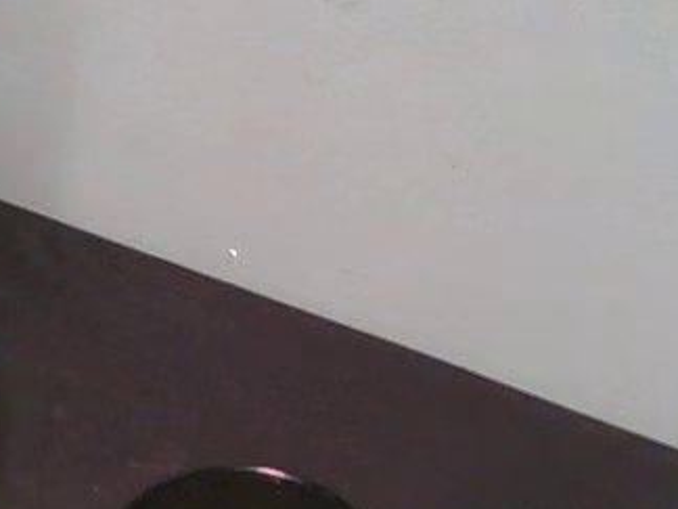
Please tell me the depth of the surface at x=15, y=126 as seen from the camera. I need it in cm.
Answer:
46.7 centimeters or so.
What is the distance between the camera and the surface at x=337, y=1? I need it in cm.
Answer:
Approximately 36.5 centimeters.
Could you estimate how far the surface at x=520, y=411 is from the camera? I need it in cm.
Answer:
I'd say 35.2 centimeters.
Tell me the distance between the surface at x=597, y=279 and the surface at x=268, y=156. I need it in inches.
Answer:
About 6.2 inches apart.
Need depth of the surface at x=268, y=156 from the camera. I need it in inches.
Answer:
The camera is 15.8 inches from the surface at x=268, y=156.
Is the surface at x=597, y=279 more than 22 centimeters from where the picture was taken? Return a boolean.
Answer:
true
